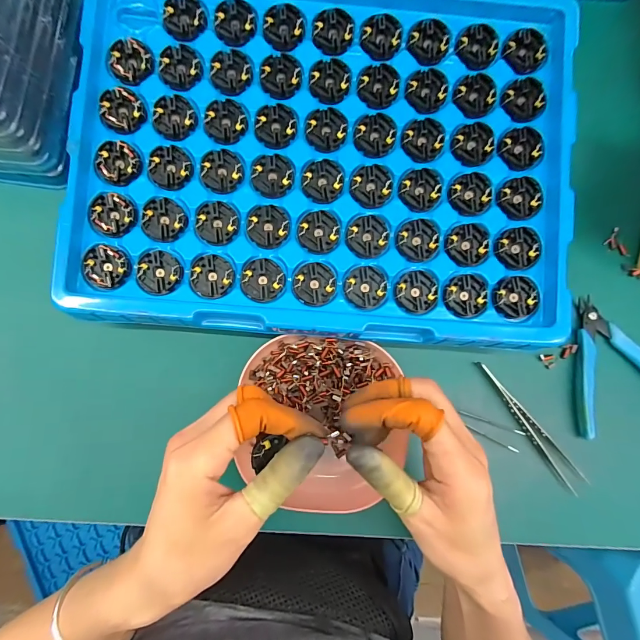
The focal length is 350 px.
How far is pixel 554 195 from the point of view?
11.12 inches

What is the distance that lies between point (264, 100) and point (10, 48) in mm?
166

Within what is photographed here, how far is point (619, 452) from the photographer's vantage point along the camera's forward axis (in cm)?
40.2

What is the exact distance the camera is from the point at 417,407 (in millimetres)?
198

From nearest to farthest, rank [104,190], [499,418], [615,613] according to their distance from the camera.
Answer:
[104,190] → [499,418] → [615,613]

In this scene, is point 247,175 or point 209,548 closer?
point 209,548

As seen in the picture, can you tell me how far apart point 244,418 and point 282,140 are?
8.26 inches

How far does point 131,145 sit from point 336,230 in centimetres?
16.4

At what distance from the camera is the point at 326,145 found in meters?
0.276

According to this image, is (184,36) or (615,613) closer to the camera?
(184,36)

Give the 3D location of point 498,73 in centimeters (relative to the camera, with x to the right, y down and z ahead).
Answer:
(13.6, -19.0, 29.5)

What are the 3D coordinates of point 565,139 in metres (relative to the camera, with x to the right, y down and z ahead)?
(0.179, -0.132, 0.283)

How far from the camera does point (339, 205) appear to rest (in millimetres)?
274

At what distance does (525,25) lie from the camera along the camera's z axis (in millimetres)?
297

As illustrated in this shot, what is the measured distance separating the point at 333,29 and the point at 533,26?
15.4 centimetres

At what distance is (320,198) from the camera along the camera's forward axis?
272 mm

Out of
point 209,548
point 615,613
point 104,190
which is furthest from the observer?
point 615,613

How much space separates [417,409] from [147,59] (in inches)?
12.30

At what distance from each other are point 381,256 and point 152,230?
0.563 feet

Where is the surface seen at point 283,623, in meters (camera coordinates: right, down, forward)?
(-0.031, 0.250, 0.280)

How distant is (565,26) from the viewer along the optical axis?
0.958 feet

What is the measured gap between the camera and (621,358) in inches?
12.99
